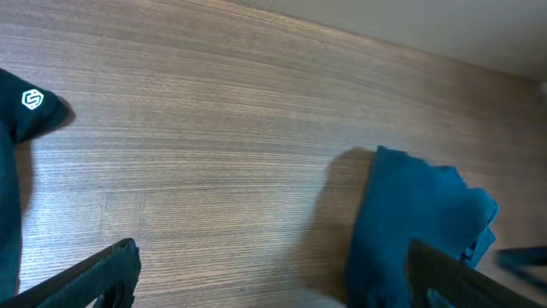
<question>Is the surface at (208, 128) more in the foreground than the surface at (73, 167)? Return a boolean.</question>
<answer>False</answer>
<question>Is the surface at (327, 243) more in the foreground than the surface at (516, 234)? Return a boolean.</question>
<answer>True</answer>
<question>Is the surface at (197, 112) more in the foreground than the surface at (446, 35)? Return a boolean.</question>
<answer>True</answer>
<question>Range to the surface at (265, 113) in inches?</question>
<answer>15.1 inches from the camera.</answer>
